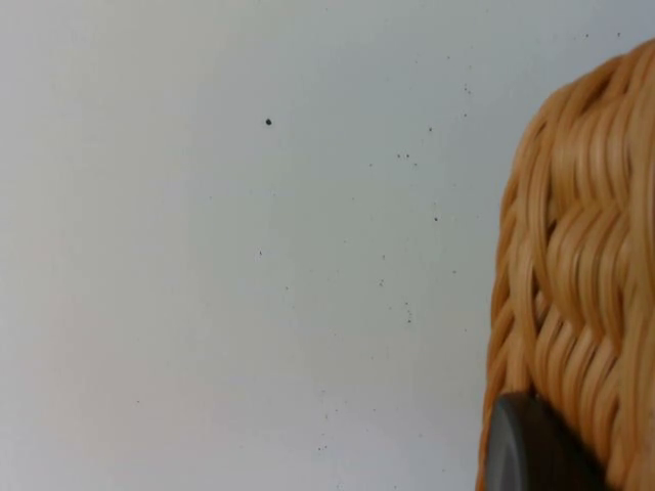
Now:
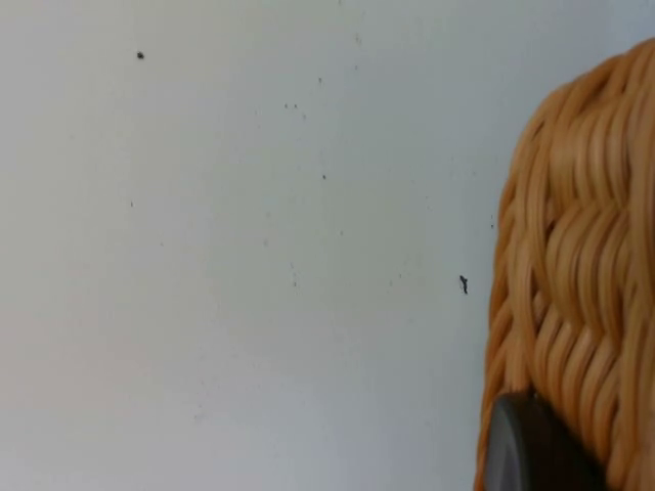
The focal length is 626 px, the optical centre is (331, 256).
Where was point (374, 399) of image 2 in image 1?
hidden
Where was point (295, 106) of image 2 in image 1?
[405, 151]
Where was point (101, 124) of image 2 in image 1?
[233, 179]
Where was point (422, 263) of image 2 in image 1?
hidden
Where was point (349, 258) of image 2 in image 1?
[462, 294]
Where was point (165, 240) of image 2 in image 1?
[289, 283]
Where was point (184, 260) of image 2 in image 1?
[307, 300]
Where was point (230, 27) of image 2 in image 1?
[344, 82]
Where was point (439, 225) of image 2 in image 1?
hidden
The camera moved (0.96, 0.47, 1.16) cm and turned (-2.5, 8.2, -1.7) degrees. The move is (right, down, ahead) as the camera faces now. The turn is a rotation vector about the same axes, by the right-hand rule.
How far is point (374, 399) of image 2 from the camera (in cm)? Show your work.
In image 1: hidden, so can't triangulate
Estimated depth ≈ 27.9 cm
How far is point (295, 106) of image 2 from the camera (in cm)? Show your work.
In image 1: (405, 151)
Lens distortion: small
Corrected for the turn = (405, 151) rotated by (2.5, -8.2, 1.7) degrees = (319, 124)
Shift in x = 319 - 295 = 24 px
Pixels from centre = 319 - 331 = -12 px
Depth = (focal length * move right - pixels from centre * move ahead) / shift = (626 * 0.96 - (-12) * 1.16) / 24 = (600.96 - (-13.92)) / 24 = 614.88 / 24 = 25.6 cm
